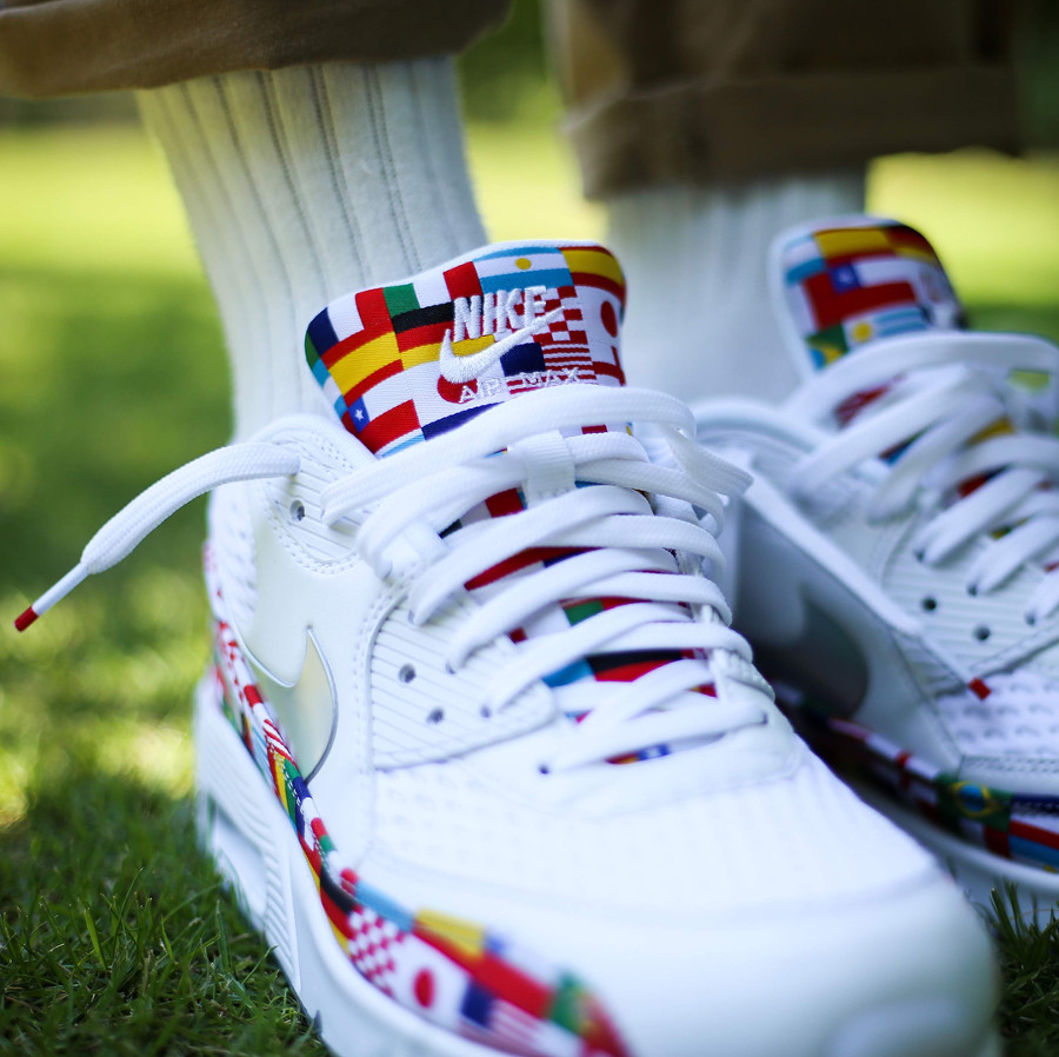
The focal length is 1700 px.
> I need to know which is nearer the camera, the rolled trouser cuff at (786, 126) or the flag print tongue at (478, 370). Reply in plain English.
The flag print tongue is closer.
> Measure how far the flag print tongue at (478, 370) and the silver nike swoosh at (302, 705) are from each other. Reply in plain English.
Around 3.2 in.
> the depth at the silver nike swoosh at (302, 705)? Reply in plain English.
Its depth is about 14.5 in.
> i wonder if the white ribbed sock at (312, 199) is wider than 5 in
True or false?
false
